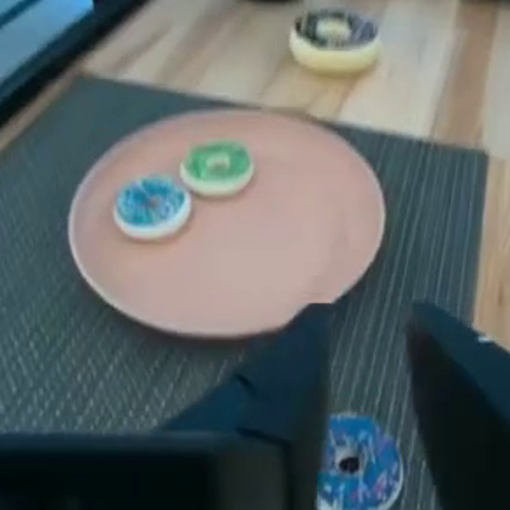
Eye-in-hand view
Q: if the fingers only open to 2cm, is the small blue sprinkled donut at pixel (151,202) too wide for them? Answer yes or no.
A: yes
Q: Would the small blue sprinkled donut need to be nudged right or left to be horizontally centred in the image?
A: right
